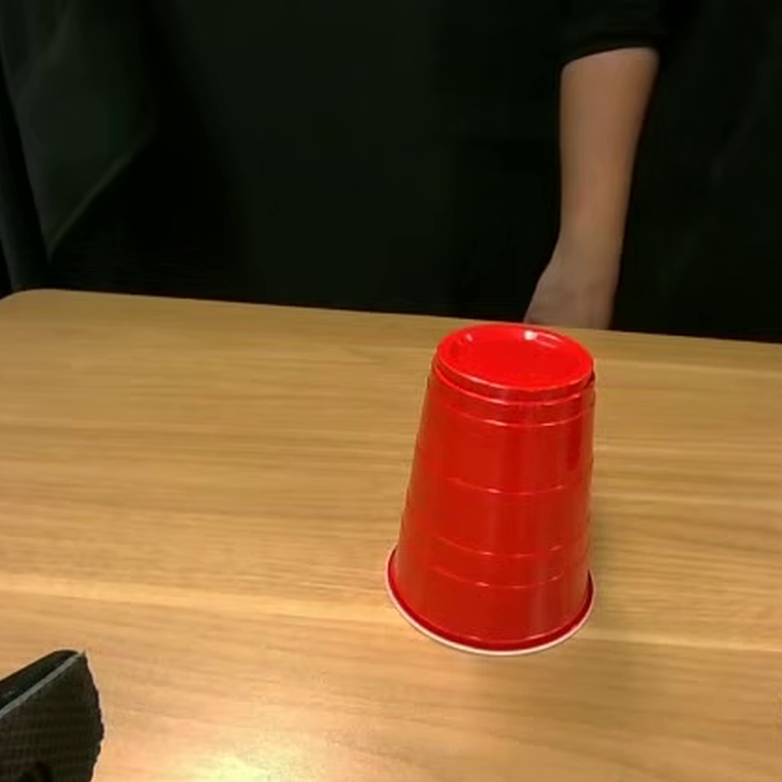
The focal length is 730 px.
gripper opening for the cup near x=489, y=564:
7.1 cm
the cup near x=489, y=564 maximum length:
13.4 cm
